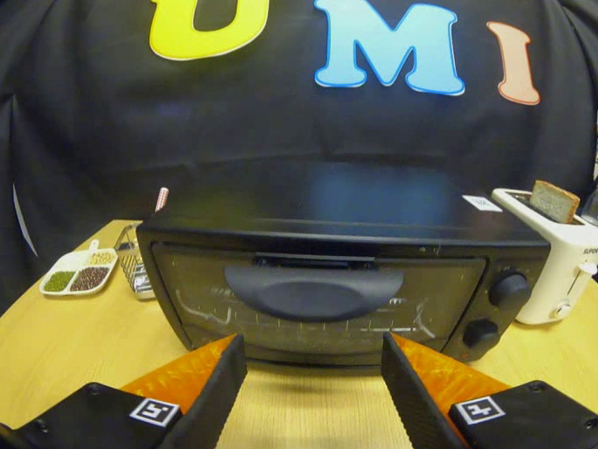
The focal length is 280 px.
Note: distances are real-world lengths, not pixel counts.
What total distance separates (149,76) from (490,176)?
3.143ft

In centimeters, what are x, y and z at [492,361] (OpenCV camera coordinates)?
(21.2, 17.7, 21.9)

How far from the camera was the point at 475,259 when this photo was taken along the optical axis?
0.152m

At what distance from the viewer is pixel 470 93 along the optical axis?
54.4 cm

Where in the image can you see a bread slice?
(554, 201)

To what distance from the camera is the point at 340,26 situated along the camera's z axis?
1.624 ft

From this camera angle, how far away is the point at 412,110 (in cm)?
58.4

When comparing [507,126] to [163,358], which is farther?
[507,126]

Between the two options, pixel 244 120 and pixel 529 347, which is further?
pixel 244 120

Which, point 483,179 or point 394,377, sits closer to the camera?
point 394,377

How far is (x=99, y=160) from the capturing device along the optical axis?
618 mm

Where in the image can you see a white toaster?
(560, 268)

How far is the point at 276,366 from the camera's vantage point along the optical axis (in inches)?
9.44

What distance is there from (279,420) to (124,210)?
73.7 cm

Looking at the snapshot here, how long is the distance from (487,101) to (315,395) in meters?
0.807

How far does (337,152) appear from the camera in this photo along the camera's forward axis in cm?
64.1

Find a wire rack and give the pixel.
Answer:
(133, 262)

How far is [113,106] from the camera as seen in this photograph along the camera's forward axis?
55.2cm

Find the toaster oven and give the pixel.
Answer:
(328, 290)

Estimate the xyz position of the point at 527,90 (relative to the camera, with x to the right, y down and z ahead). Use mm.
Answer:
(649, -450, 505)

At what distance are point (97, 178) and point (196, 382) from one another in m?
0.800
